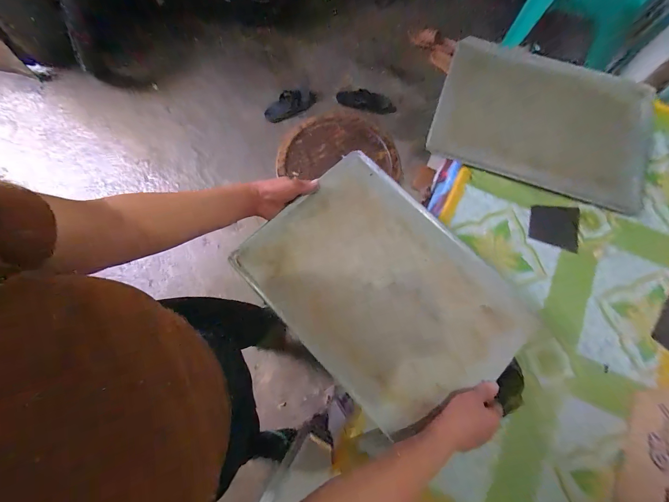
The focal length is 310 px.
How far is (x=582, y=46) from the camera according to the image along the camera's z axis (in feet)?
5.416

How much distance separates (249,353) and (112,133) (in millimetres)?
1285

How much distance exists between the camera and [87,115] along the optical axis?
5.032 ft

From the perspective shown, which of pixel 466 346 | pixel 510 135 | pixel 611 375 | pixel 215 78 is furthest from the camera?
pixel 215 78

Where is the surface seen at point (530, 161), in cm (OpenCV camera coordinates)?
(41.8, -19.1, 65.5)

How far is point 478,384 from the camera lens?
0.481 m

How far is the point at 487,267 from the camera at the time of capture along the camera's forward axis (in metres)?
0.563

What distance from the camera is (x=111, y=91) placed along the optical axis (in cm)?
155.6

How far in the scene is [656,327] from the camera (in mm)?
588

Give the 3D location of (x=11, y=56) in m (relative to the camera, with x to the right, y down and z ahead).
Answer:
(-1.570, -0.948, 1.502)

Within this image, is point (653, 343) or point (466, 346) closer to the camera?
point (466, 346)

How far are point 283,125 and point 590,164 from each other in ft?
4.432

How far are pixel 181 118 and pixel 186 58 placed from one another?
0.930ft

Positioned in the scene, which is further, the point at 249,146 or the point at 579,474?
the point at 249,146

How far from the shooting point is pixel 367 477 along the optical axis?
15.24 inches

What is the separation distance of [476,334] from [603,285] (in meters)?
0.312

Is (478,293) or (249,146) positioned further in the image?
(249,146)

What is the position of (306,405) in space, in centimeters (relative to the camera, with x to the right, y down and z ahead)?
(-10.6, 59.1, 117.9)

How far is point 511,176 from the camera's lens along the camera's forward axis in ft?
2.153

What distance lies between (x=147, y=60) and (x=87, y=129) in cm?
45.5

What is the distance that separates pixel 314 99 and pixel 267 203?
4.267ft

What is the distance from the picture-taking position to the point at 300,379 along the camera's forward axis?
1241 millimetres

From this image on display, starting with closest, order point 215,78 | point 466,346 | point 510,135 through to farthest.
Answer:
1. point 466,346
2. point 510,135
3. point 215,78
